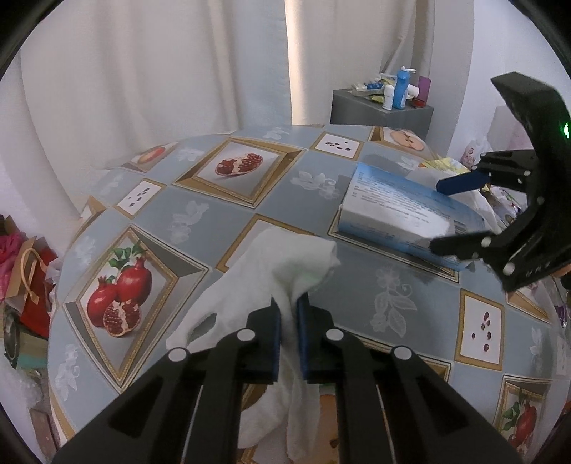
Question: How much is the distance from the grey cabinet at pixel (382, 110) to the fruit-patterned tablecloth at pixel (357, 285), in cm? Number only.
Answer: 77.6

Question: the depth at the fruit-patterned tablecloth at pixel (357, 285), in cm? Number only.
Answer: 15.5

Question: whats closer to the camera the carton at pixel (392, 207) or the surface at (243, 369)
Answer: surface at (243, 369)

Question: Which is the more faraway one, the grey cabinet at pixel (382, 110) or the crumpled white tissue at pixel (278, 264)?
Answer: grey cabinet

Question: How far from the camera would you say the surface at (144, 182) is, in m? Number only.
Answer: 0.262

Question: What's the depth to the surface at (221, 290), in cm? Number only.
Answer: 14.3

